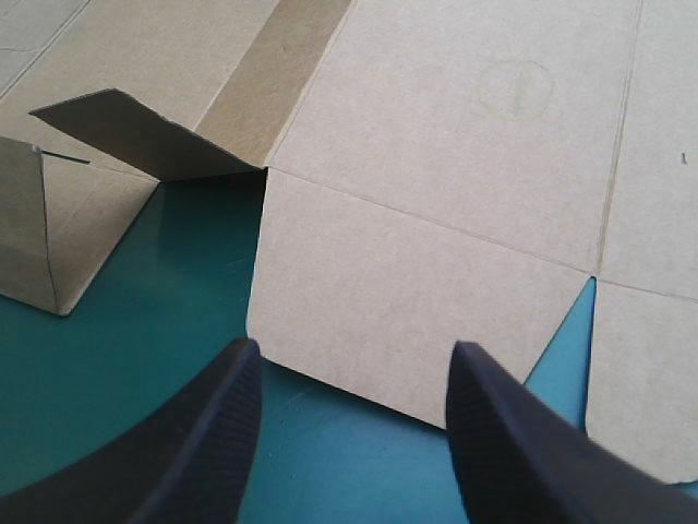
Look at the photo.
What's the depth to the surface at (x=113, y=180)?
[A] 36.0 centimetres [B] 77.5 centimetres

[A] 36.0 centimetres

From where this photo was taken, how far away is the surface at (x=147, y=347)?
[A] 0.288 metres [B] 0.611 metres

[A] 0.288 metres

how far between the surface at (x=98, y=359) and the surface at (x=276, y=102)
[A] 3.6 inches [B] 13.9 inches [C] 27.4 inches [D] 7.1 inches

[D] 7.1 inches

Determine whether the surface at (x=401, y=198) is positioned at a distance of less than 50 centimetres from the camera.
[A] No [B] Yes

[B] Yes

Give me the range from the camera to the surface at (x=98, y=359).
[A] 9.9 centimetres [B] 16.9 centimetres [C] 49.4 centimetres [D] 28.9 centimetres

[D] 28.9 centimetres

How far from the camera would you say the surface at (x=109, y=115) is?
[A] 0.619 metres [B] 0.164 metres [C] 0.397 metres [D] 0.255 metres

[D] 0.255 metres

